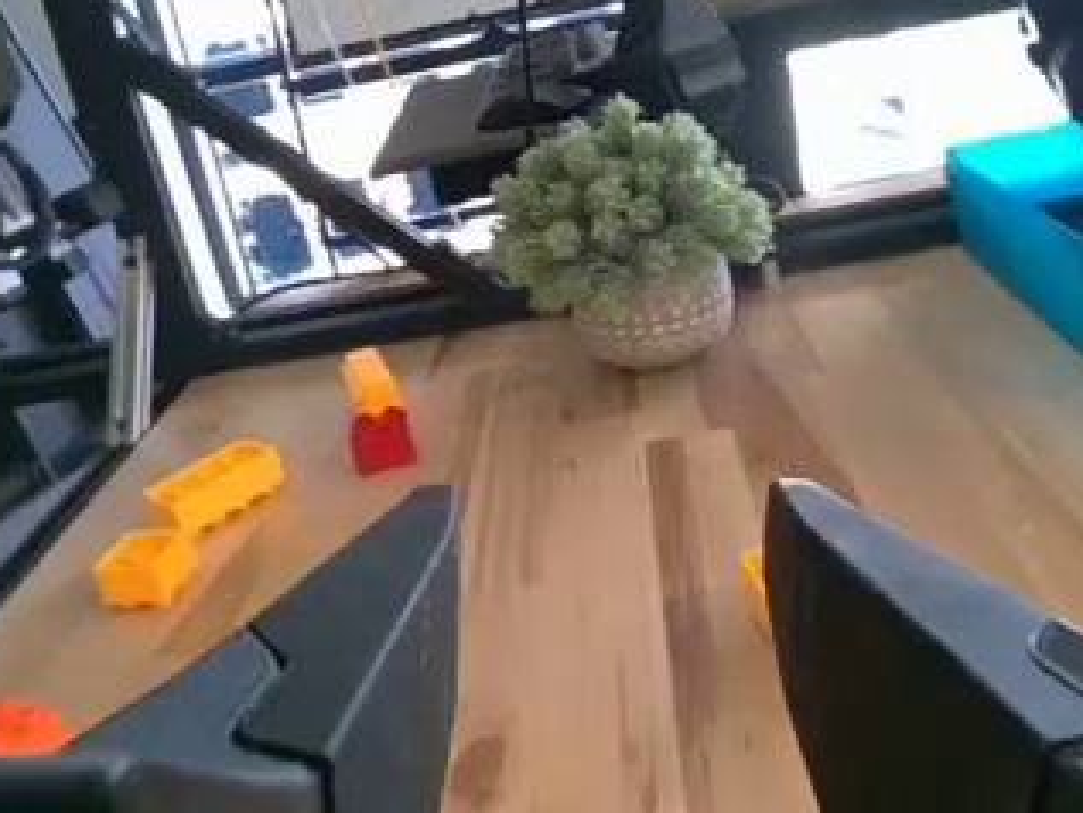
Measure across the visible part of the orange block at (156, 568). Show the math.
Real span ≈ 4.4 cm
Edge pixels: (93, 568), (193, 568)
Apparent span = 193 - 93 = 100 px
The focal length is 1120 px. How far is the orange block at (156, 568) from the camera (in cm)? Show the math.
Depth = focal length * real span / apparent span = 1120 * 4.4 / 100 = 49.3 cm
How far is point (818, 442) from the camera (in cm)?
51.9
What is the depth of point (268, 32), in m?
3.270
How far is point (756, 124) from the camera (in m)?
1.110
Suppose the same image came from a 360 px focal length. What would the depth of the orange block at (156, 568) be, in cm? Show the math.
Depth = focal length * real span / apparent span = 360 * 4.4 / 100 = 15.8 cm
